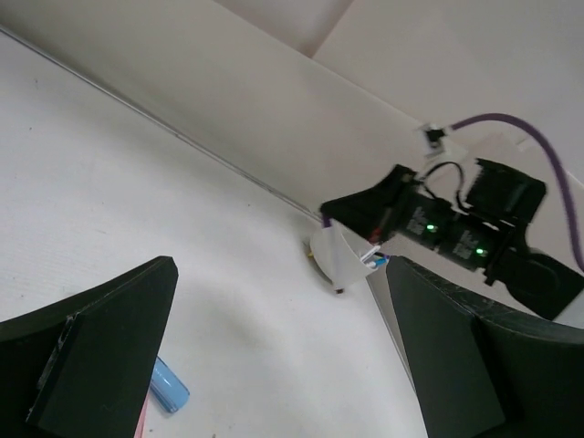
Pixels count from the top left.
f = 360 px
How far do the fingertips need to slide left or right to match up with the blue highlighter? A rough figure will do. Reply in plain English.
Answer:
Compared with the fingertips, the blue highlighter sits off to the side by 11 cm to the left.
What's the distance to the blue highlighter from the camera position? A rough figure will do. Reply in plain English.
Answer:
The depth of the blue highlighter is 34 cm.
